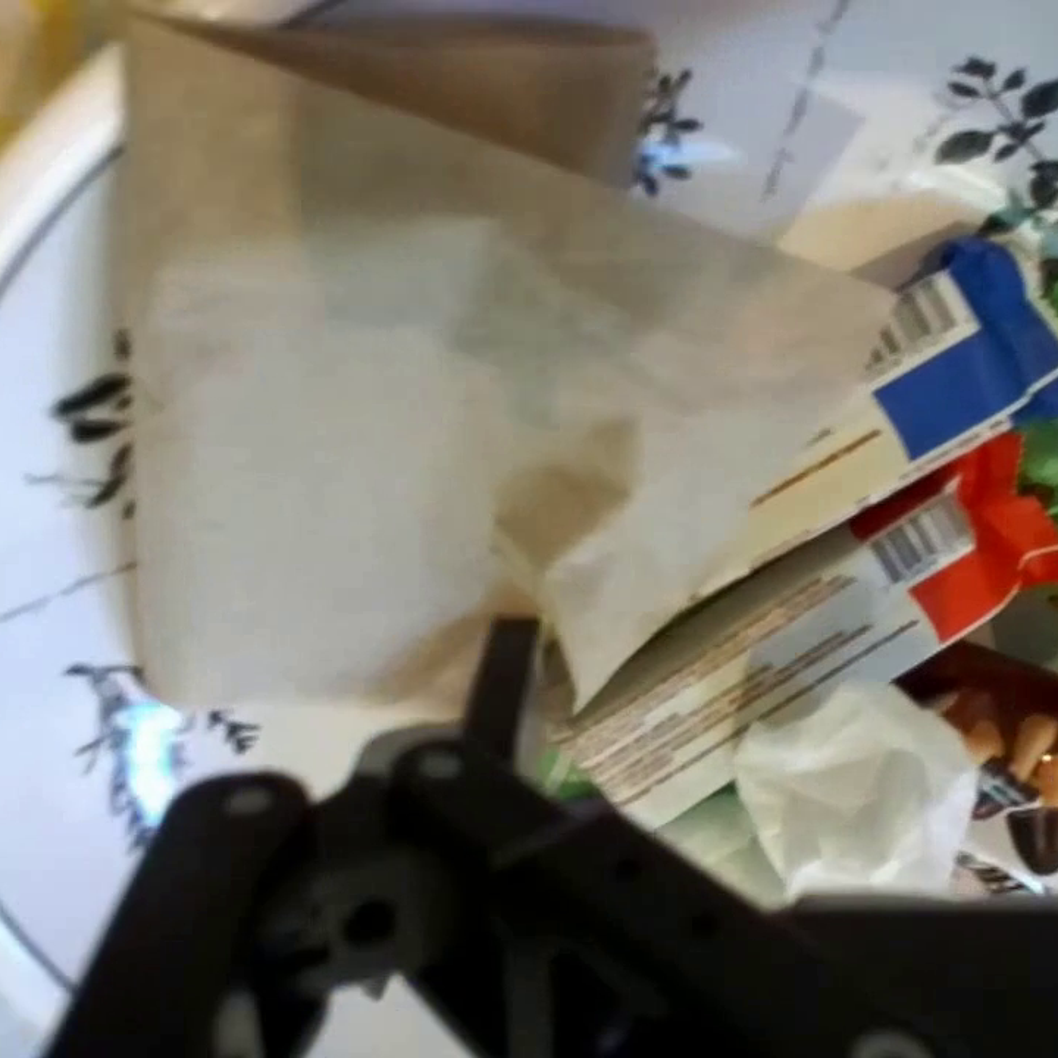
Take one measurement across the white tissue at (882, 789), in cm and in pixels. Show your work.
Physical size ≈ 5.4 cm
Edge pixels: (738, 793), (976, 788)
Apparent size = sqrt((976 - 738)^2 + (793 - 788)^2) = 238 px
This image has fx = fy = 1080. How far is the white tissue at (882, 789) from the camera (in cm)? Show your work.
Depth = focal length * physical size / apparent size = 1080 * 5.4 / 238 = 24.5 cm
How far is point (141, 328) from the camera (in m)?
0.175
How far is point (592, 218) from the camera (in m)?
0.174
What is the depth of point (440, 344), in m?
0.192
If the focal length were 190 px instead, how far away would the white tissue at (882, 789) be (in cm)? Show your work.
Depth = focal length * physical size / apparent size = 190 * 5.4 / 238 = 4.3 cm
